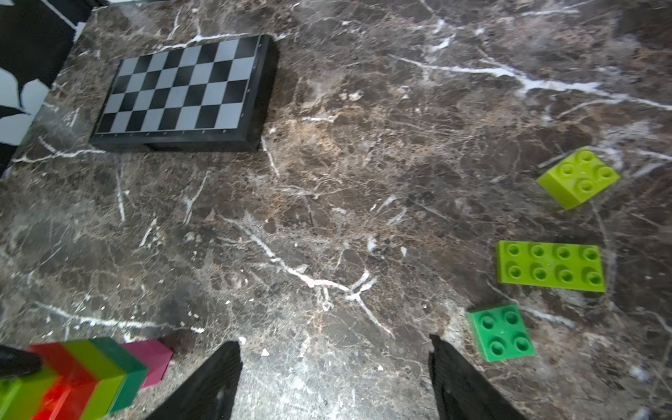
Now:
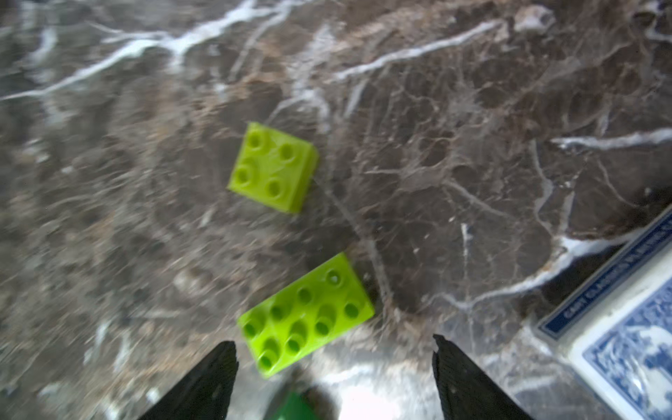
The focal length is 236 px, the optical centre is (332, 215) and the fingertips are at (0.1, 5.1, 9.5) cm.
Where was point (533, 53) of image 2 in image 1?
out of view
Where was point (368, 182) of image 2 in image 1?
[630, 220]
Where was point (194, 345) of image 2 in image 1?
[448, 240]
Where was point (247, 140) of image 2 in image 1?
[580, 153]
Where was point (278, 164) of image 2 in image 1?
[596, 176]
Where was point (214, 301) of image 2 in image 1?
[476, 224]
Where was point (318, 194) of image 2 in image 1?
[587, 207]
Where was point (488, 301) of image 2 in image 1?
out of view
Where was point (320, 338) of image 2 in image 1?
[561, 282]
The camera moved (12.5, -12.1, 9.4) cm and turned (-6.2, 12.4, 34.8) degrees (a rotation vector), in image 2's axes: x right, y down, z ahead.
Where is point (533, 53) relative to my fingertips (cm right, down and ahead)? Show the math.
In image 1: out of view, so can't triangulate
Depth by eye ~ 11.3 cm
Right of the camera ~ 9.7 cm
Down from the camera ~ -7.3 cm
Offset = (right, down, depth) - fingertips = (9.7, -7.3, 11.3) - (0.1, 5.1, 9.5) = (9.6, -12.4, 1.8) cm
Between the fingers? no
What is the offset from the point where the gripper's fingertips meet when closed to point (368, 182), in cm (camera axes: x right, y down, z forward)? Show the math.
In image 1: (630, 220)
Lens distortion: small
Corrected for the turn = (630, 220) rotated by (6.2, -12.4, -34.8) degrees = (488, 67)
Parallax in x = 488 - 368 = 120 px
Pixels from centre = 488 - 332 = 156 px
Depth = (focal length * move right - pixels from centre * move ahead) / parallax = (236 * 12.5 - 156 * 9.4) / 120 = (2950 - 1466.4) / 120 = 1483.6 / 120 = 12.4 cm
Right of the camera = (x - centre x) * depth / focal length = (368 - 332) * 12.4 / 236 = 1.9 cm
Down from the camera = (y - centre y) * depth / focal length = (182 - 215) * 12.4 / 236 = -1.7 cm
Offset = (right, down, depth) - fingertips = (1.9, -1.7, 12.4) - (0.1, 5.1, 9.5) = (1.8, -6.8, 2.9) cm
Between the fingers? no
